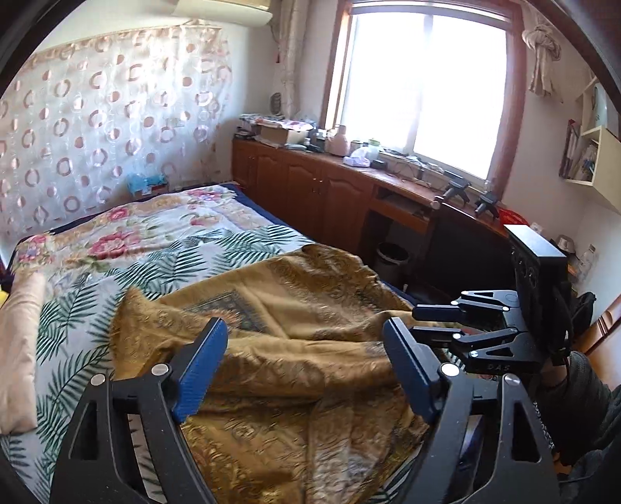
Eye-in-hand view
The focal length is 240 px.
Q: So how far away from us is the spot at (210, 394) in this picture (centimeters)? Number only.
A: 18.2
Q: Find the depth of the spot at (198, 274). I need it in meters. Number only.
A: 0.349
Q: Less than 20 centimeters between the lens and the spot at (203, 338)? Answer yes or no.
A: yes
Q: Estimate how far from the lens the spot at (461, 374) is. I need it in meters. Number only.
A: 0.071
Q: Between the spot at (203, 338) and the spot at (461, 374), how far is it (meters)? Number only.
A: 0.107
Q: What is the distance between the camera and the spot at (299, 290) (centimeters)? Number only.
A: 35.6
